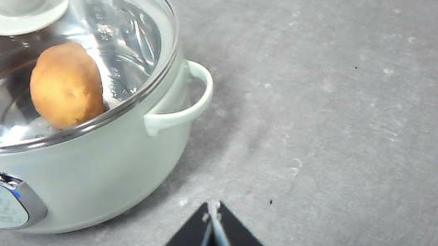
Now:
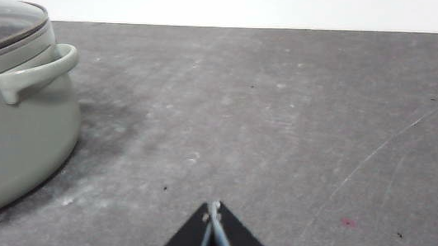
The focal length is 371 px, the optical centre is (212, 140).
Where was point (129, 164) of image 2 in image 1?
[235, 164]
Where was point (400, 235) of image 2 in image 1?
out of view
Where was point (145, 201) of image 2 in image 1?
[254, 215]
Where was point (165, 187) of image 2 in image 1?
[270, 201]
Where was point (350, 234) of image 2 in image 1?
out of view
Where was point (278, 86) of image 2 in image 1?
[385, 71]
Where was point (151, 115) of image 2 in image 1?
[250, 97]
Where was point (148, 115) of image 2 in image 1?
[247, 97]
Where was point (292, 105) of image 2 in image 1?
[399, 105]
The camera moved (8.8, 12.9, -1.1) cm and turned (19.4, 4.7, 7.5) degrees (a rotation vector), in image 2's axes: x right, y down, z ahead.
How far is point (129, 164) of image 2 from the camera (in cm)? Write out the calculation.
Match in image 1: (235, 164)
Lens distortion: small
Without the rotation = (235, 164) rotated by (-19.4, -4.7, -7.5) degrees = (217, 296)
Shift in y = 296 - 164 = 132 px
Pixels from centre = 296 - 140 = 156 px
Depth = (focal length * move down - pixels from centre * move ahead) / shift = (371 * 12.9 - 156 * (-1.1)) / 132 = (4785.9 - (-171.6)) / 132 = 4957.5 / 132 = 37.6 cm
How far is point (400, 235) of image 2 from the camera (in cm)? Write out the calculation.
Match in image 1: out of view, so can't triangulate
Depth ≈ 27.8 cm
